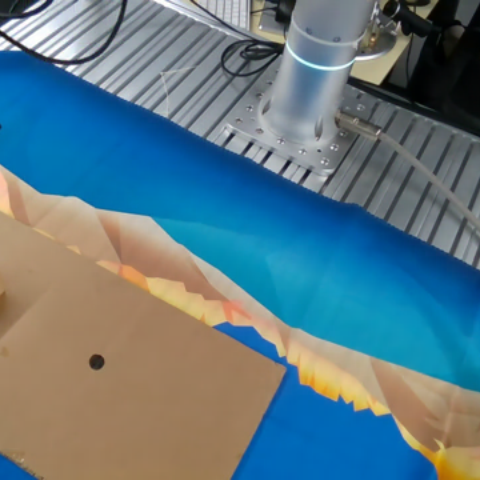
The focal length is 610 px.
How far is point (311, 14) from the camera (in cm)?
96.0
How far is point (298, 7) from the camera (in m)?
0.99
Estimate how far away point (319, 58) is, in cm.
100.6
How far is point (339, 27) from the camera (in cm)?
95.7
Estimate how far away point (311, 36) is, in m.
0.98
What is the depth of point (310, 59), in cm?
101.4
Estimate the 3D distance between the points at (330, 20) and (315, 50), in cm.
5.9
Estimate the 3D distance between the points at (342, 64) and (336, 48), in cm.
3.9
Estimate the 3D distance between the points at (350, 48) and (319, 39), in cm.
5.8
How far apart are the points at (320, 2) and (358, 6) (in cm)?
5.7
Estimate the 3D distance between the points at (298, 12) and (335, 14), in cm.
7.4
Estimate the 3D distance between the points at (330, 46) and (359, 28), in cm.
5.2
